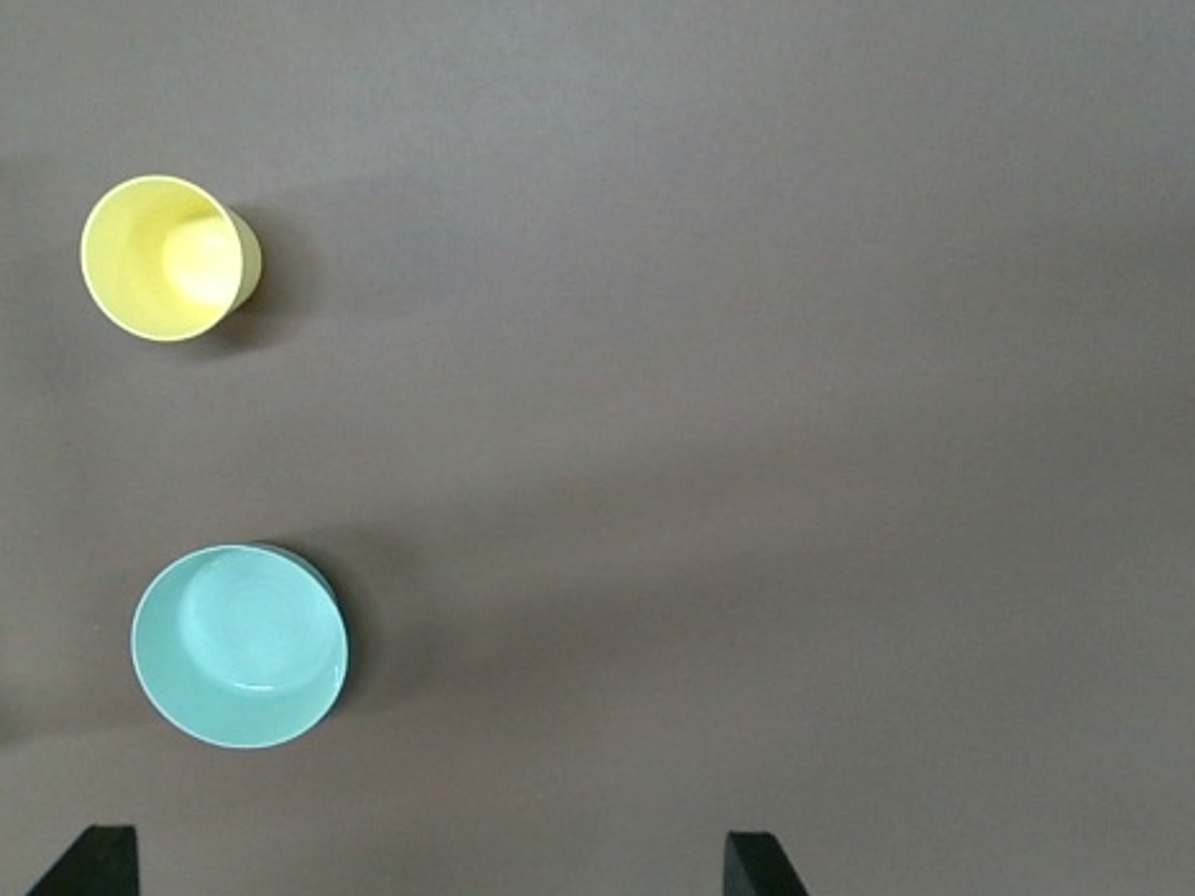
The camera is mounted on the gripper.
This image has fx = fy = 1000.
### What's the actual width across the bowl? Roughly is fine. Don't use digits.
five inches

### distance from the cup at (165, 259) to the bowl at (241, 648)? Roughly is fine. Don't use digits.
nine inches

